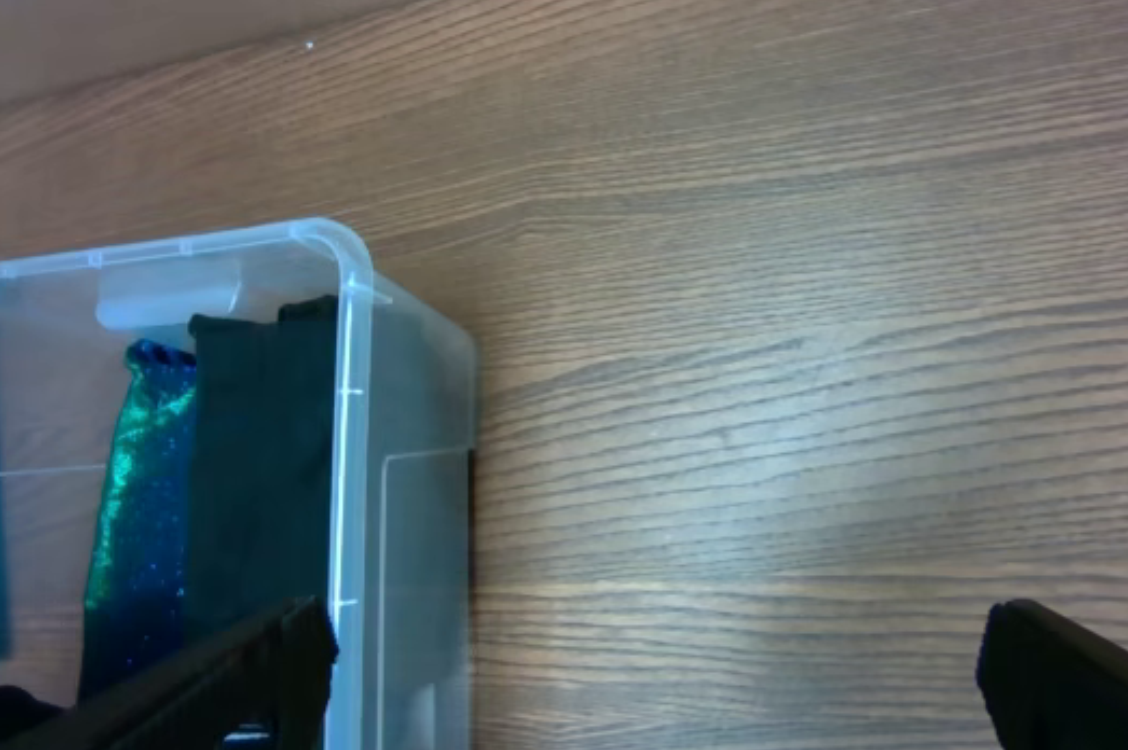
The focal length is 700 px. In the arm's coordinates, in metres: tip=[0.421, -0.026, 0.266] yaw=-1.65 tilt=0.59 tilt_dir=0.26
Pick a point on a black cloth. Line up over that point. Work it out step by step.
Black cloth: pixel (266, 363)
Going straight down, the gripper lands at: (771, 511)
Gap right in the image ≈ -0.243 m
Gap up in the image ≈ 0.071 m
Image right, in the arm's axes = (cos(yaw), sin(yaw)) = (cos(-1.65), sin(-1.65)) = (-0.079, -0.997)
Image up, in the arm's axes = (-sin(yaw), cos(yaw)) = (0.997, -0.079)
Move = gap right × image right + gap up × image up = -0.243 × (-0.079, -0.997) + 0.071 × (0.997, -0.079) = (0.090, 0.237) m
Goal = tip + move = (0.421, -0.026) + (0.090, 0.237) = (0.511, 0.211) m
Length of the move = √(0.090² + 0.237²) = 0.254 m
Lined up to begin with (within 0.02 m)? 0.254 ≥ 0.02, so no
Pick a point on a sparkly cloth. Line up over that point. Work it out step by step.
Sparkly cloth: pixel (132, 621)
Going straight down, the gripper lands at: (771, 511)
Gap right in the image ≈ -0.355 m
Gap up in the image ≈ -0.068 m
Image right, in the arm's axes = (cos(yaw), sin(yaw)) = (cos(-1.65), sin(-1.65)) = (-0.079, -0.997)
Image up, in the arm's axes = (-sin(yaw), cos(yaw)) = (0.997, -0.079)
Move = gap right × image right + gap up × image up = -0.355 × (-0.079, -0.997) + (-0.068) × (0.997, -0.079) = (-0.040, 0.359) m
Goal = tip + move = (0.421, -0.026) + (-0.040, 0.359) = (0.381, 0.333) m
Length of the move = √((-0.040)² + 0.359²) = 0.361 m
Lined up to begin with (within 0.02 m)? 0.361 ≥ 0.02, so no
